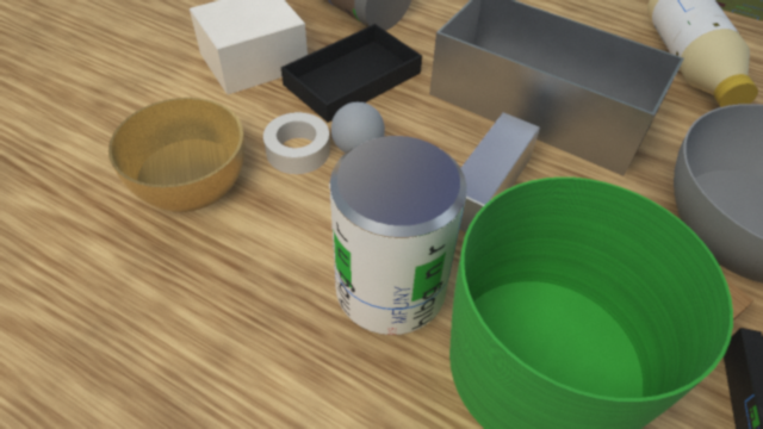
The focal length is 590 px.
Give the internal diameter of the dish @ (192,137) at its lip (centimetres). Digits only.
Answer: 9.1
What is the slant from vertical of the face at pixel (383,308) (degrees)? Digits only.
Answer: 0
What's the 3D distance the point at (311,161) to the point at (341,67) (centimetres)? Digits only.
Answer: 13.4
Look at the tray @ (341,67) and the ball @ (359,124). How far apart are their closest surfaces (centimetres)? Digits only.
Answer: 2.0
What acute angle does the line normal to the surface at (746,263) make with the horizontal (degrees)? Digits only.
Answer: 20
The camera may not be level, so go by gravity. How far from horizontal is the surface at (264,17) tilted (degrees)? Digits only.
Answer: 0
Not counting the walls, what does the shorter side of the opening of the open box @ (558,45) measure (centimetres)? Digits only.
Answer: 8.0
